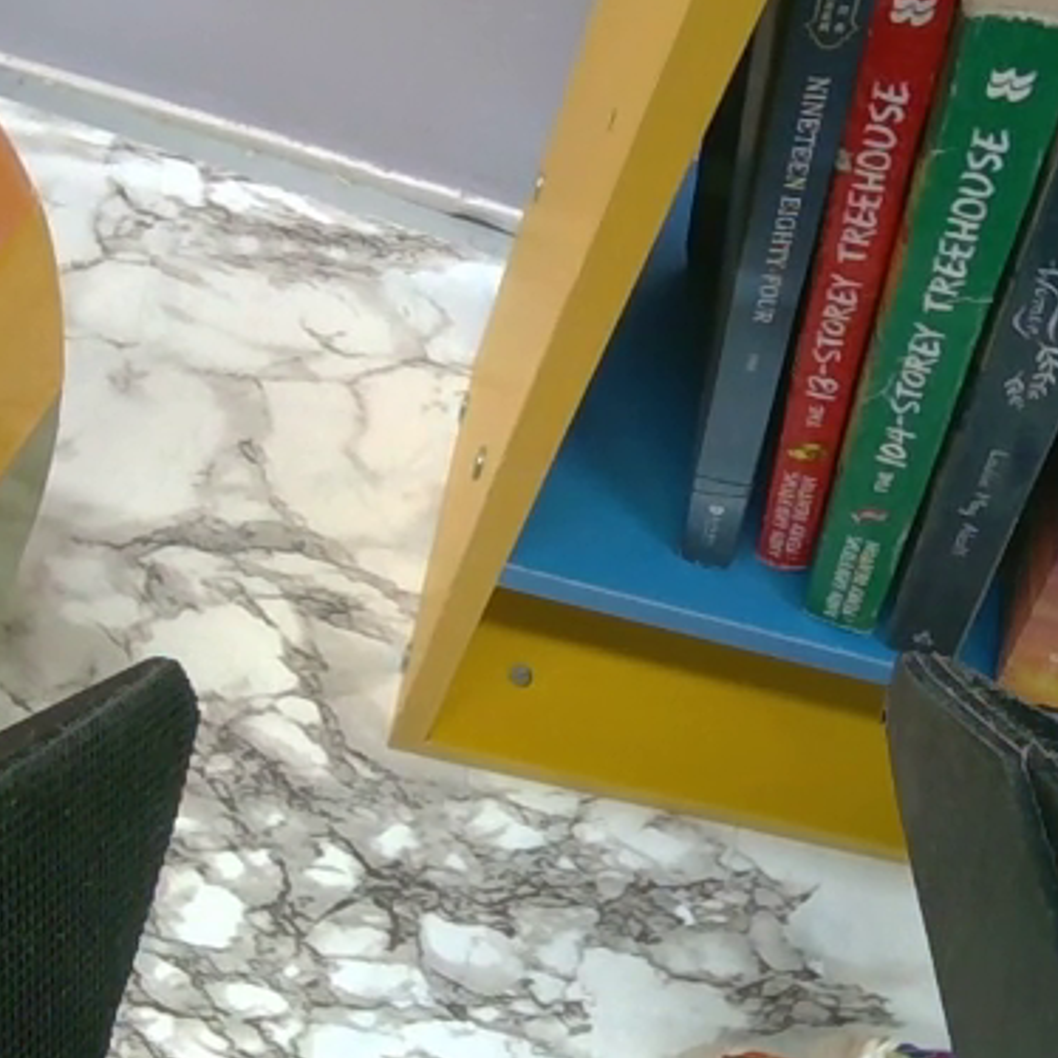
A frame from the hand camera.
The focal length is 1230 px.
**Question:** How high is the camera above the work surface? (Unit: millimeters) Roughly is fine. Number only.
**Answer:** 437

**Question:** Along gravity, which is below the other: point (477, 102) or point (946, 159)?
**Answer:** point (477, 102)

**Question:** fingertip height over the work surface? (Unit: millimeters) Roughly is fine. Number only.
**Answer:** 306

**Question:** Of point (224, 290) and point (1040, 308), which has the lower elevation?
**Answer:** point (224, 290)

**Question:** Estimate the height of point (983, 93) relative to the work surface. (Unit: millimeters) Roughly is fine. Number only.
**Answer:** 317

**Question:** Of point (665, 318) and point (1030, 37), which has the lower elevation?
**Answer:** point (665, 318)

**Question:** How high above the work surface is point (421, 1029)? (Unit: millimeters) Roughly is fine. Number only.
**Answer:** 0

